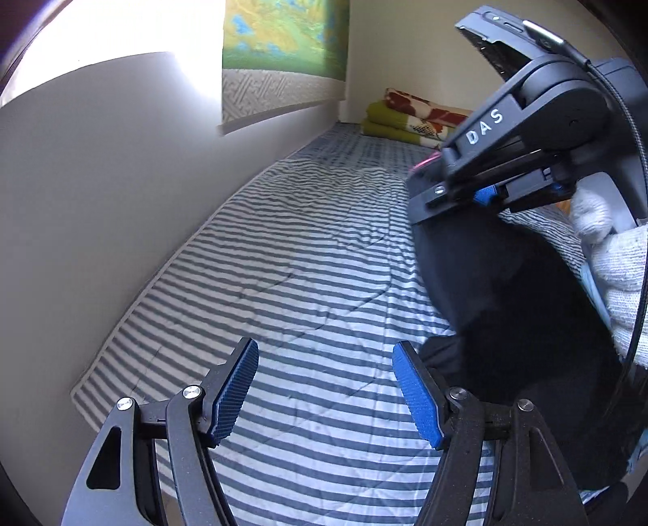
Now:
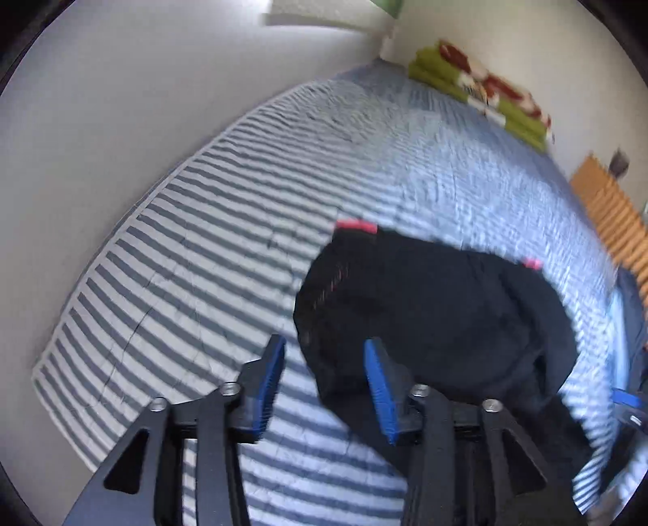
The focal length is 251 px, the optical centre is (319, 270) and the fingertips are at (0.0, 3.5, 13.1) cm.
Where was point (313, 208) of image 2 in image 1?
[269, 268]
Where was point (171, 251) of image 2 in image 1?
[177, 307]
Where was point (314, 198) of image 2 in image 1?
[270, 261]
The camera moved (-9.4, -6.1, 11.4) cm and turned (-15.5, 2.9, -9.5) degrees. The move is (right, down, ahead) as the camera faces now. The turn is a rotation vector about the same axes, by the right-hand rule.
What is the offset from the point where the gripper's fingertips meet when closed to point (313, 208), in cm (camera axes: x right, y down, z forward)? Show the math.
Match in image 1: (269, 268)
Lens distortion: small
Without the rotation = (269, 268) rotated by (15.5, -2.9, 9.5) degrees = (260, 188)
Shift in x = 260 - 313 = -53 px
Pixels from centre = 260 - 319 = -59 px
Depth = (focal length × move right - pixels from centre × move ahead) / shift = (251 × (-9.4) - (-59) × 11.4) / (-53) = (-2359.4 - (-672.6)) / (-53) = -1686.8 / (-53) = 31.8 cm
Right of the camera ≈ -0.9 cm
Down from the camera ≈ -8.2 cm
From the fingertips = (right, down, depth) - fingertips = (-0.9, -8.2, 31.8) - (0.0, 3.5, 13.1) = (-0.9, -11.7, 18.7) cm
Between the fingers? no
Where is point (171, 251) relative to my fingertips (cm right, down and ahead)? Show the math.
Match in image 1: (177, 307)
Lens distortion: too large to triangulate
Depth by eye ≈ 26.0 cm
Right of the camera ≈ -17.6 cm
Down from the camera ≈ -2.3 cm
From the fingertips = (right, down, depth) - fingertips = (-17.6, -2.3, 26.0) - (0.0, 3.5, 13.1) = (-17.6, -5.8, 12.9) cm
Between the fingers? no
